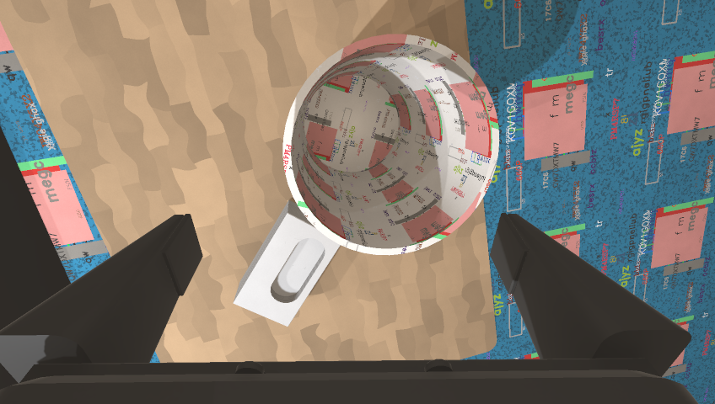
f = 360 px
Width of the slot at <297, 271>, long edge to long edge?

about 2.6 centimeters

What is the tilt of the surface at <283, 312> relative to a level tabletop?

about 0 degrees

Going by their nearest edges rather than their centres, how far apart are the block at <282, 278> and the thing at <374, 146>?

about 4.0 centimeters

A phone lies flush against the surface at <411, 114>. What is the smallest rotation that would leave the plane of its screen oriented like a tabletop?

about 87 degrees

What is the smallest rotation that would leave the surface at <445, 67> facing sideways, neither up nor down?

about 2 degrees

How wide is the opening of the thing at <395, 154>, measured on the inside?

about 9.7 centimeters

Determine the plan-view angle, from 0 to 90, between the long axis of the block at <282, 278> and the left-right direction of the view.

about 58 degrees

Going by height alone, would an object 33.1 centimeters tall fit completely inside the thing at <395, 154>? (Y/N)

N

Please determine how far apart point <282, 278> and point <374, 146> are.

about 14.3 centimeters

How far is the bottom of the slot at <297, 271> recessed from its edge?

about 1.1 centimeters

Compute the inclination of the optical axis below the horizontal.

about 71 degrees

